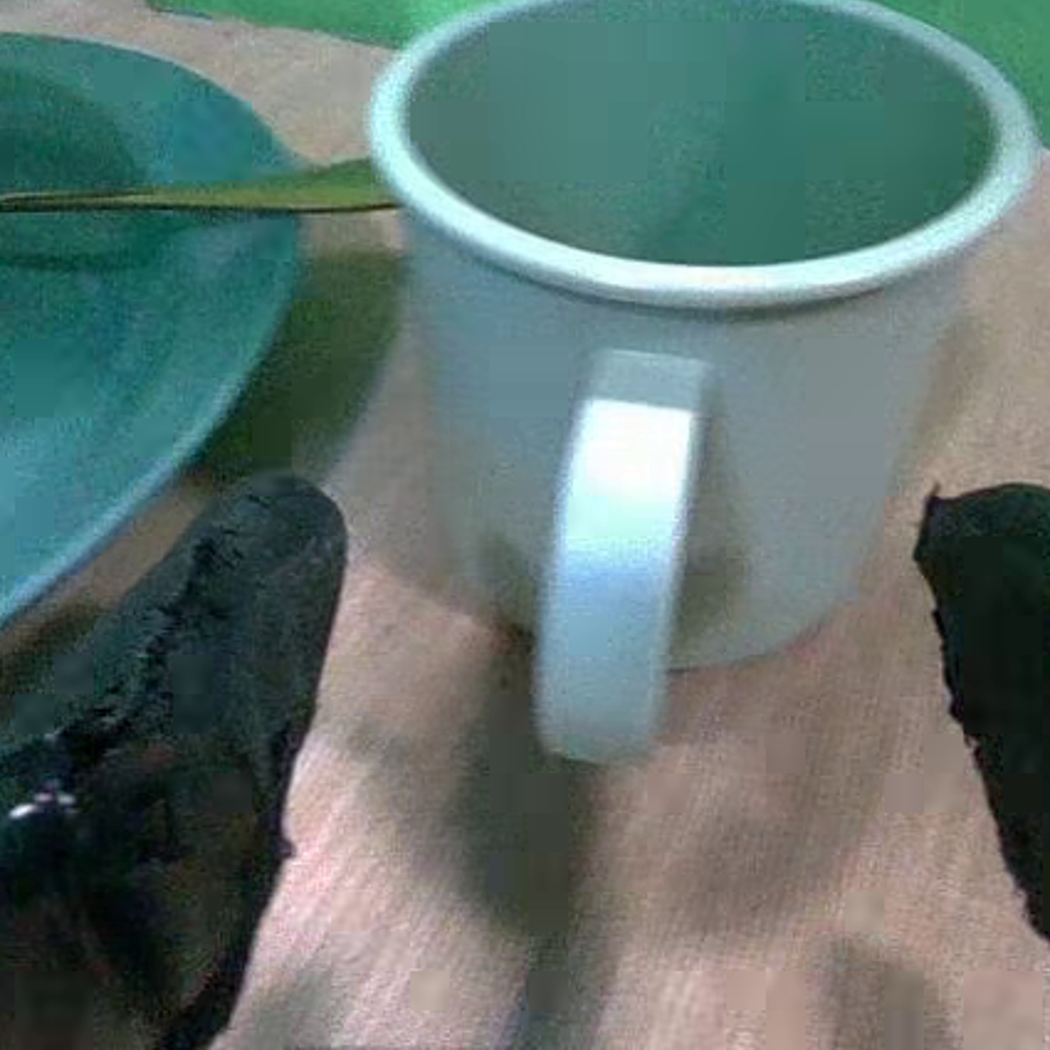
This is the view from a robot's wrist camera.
With a dark bar growing down from the image's top, would the mug stay uncovered longer than the handle?
[a] no
[b] yes
[a]
Trimming one side off the image so that the mug is cut out, which side goes, the left or right?
[a] right
[b] left
[a]
To push the mug off the nearer of the photo's left and right edges, which side of it do I poke, left or right?
[a] left
[b] right
[a]
Which side of the photo, top or bottom, should a crop start from so that the handle disappears before the mug?
[a] bottom
[b] top
[a]
